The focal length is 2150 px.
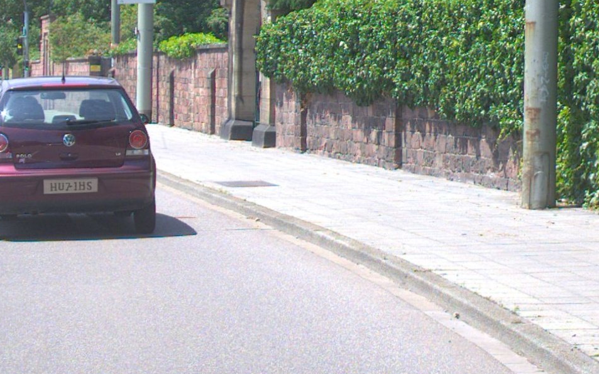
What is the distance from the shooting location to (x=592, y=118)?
69.2ft

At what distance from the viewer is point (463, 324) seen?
12.9m

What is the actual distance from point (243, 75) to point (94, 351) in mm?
33120

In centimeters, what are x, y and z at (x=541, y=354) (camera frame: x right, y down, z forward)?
(124, 86, 1104)

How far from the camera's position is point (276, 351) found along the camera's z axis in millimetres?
11698

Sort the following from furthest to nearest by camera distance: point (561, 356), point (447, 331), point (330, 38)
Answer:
point (330, 38) > point (447, 331) > point (561, 356)

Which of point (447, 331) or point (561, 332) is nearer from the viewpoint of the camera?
point (561, 332)

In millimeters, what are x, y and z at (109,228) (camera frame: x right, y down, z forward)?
(-1870, 399, 21265)

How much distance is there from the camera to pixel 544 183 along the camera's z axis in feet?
68.5

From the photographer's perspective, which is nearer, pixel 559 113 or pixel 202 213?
pixel 559 113

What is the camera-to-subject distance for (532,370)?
428 inches

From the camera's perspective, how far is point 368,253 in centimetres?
1679

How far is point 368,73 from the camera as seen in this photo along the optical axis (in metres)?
30.7

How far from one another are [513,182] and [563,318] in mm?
12169

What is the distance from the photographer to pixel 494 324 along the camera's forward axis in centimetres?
1229

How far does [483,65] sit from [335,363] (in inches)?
539

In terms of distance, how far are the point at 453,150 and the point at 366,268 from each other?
36.0 feet

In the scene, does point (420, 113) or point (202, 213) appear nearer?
point (202, 213)

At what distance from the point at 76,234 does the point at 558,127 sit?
4.74 meters

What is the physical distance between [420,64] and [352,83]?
5035 millimetres

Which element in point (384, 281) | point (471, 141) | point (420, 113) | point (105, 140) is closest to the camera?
point (384, 281)

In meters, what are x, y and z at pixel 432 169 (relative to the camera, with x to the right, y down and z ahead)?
(1.75, -0.23, 28.35)

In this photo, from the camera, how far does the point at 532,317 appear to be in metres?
12.3
